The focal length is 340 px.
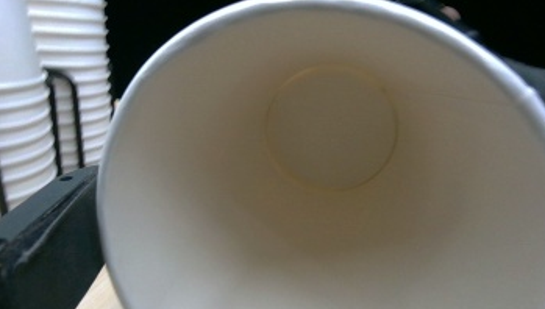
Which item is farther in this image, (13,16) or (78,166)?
(78,166)

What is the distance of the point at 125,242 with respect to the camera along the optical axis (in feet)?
0.231

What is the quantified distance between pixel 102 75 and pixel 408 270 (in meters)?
0.334

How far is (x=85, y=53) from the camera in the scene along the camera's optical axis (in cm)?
30.2

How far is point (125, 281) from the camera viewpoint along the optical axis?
2.73 inches

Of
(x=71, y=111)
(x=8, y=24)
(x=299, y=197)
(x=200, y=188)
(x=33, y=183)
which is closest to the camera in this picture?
(x=200, y=188)

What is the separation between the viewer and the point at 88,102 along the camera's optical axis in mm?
318

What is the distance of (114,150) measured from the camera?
0.211 ft

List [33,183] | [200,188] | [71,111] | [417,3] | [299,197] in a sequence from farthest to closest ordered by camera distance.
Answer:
[71,111] → [33,183] → [417,3] → [299,197] → [200,188]

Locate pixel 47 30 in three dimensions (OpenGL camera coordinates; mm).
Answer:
(-190, 105, -271)

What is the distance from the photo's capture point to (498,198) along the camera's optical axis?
0.065 metres

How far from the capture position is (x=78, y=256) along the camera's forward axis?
0.214 feet

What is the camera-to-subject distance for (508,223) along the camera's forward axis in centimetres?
6.4

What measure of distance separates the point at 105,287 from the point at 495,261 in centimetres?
24.7

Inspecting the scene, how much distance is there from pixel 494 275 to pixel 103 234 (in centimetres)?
7.5

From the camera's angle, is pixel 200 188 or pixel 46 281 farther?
pixel 200 188

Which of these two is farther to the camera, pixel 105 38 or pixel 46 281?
pixel 105 38

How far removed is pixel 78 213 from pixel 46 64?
283 mm

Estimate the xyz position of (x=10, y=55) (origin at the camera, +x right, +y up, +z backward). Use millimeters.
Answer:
(-181, 68, -220)

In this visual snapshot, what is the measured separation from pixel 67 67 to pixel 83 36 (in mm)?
32

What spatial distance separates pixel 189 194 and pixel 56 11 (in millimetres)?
279

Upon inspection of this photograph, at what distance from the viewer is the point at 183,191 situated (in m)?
0.085

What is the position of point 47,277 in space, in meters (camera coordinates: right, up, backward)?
(-0.041, -0.022, -0.059)
